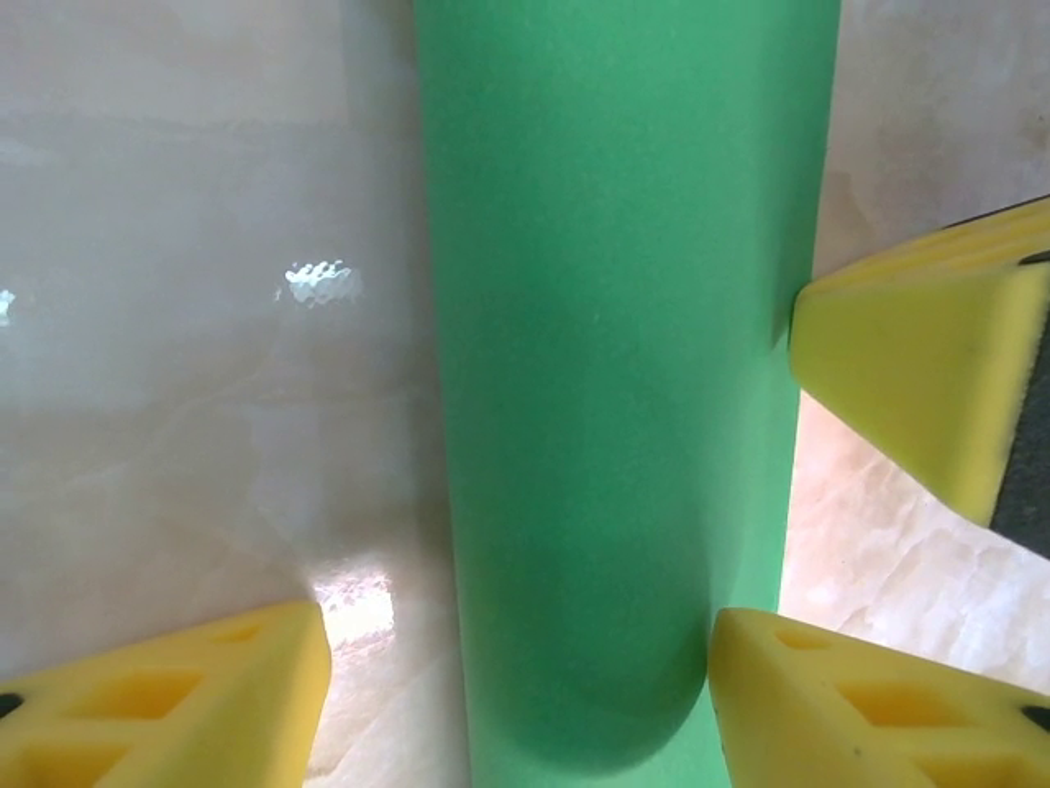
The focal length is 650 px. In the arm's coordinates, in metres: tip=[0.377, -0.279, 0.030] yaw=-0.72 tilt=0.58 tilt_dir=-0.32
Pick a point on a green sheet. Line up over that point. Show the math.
Green sheet: pixel (625, 148)
Where the gripper would land: (520, 635)
Gap right in the picture ≈ 0.004 m
Gap up in the picture ≈ 0.066 m
Picture right, in the arm's axes = (cos(yaw), sin(yaw)) = (cos(-0.72), sin(-0.72)) = (0.752, -0.659)
Picture up, in the arm's axes = (-sin(yaw), cos(yaw)) = (0.659, 0.752)
Move = gap right × picture right + gap up × picture up = 0.004 × (0.752, -0.659) + 0.066 × (0.659, 0.752) = (0.047, 0.047) m
Goal = tip + move = (0.377, -0.279) + (0.047, 0.047) = (0.424, -0.232) m
Length of the move = √(0.047² + 0.047²) = 0.066 m
Lined up to begin with (within 0.02 m)? 0.066 ≥ 0.02, so no
